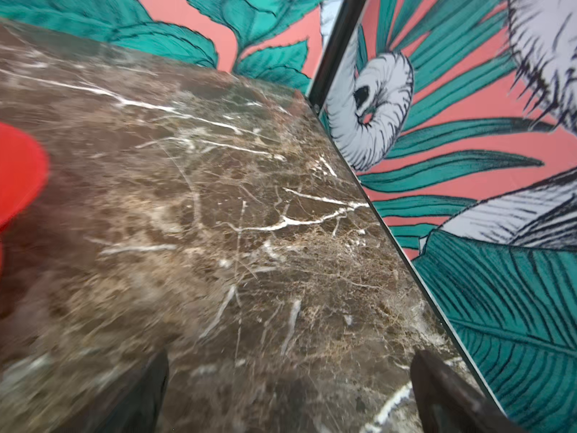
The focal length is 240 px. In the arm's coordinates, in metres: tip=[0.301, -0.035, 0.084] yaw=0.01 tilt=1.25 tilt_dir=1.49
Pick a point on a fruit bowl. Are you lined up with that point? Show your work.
Fruit bowl: at (10, 170)
Going straight down, the gripper lands at: (249, 403)
Gap right in the image ≈ -0.161 m
Gap up in the image ≈ 0.092 m
Image right, in the arm's axes = (cos(yaw), sin(yaw)) = (cos(0.01), sin(0.01)) = (1.000, 0.010)
Image up, in the arm's axes = (-sin(yaw), cos(yaw)) = (-0.010, 1.000)
Move = gap right × image right + gap up × image up = -0.161 × (1.000, 0.010) + 0.092 × (-0.010, 1.000) = (-0.162, 0.090) m
New position = tip + move = (0.301, -0.035) + (-0.162, 0.090) = (0.139, 0.055) m
Distance to move = √((-0.162)² + 0.090²) = 0.185 m
Lined up (within 0.02 m)? 0.185 ≥ 0.02, so no
